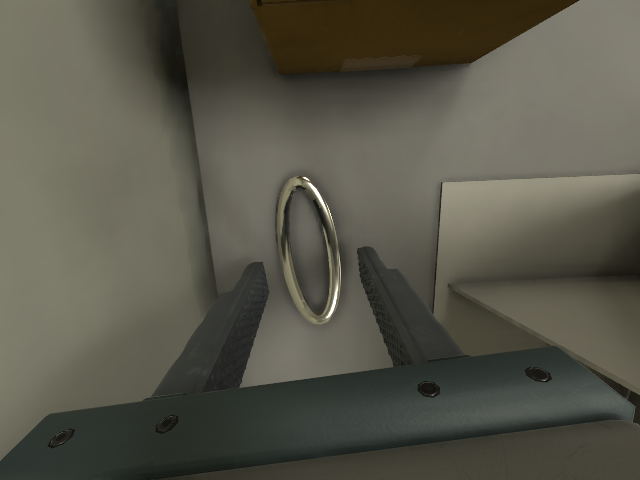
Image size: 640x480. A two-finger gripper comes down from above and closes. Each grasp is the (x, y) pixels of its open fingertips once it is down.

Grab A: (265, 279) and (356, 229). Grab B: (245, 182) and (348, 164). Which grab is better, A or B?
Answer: A

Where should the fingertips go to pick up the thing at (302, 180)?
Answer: [[267, 258], [353, 250]]

